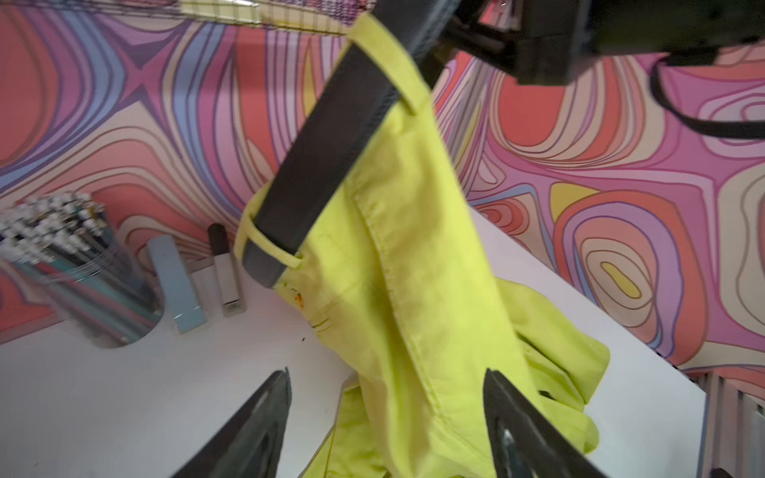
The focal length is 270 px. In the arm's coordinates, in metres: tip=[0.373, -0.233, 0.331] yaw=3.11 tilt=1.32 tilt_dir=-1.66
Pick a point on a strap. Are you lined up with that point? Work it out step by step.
Strap: at (359, 95)
Spot straight below the gripper: below the image
Offset right in the image ≈ -0.024 m
Offset up in the image ≈ 0.099 m
Image right, in the arm's axes = (cos(yaw), sin(yaw)) = (cos(3.11), sin(3.11)) = (-1.000, 0.032)
Image up, in the arm's axes = (-sin(yaw), cos(yaw)) = (-0.032, -1.000)
Move = offset right · image right + offset up · image up = -0.024 · (-1.000, 0.032) + 0.099 · (-0.032, -1.000) = (0.021, -0.100) m
Target = tip + move = (0.373, -0.233) + (0.021, -0.100) = (0.394, -0.333) m
Distance to move = √(0.021² + (-0.100)²) = 0.102 m
Lined up (within 0.02 m)? 0.102 ≥ 0.02, so no
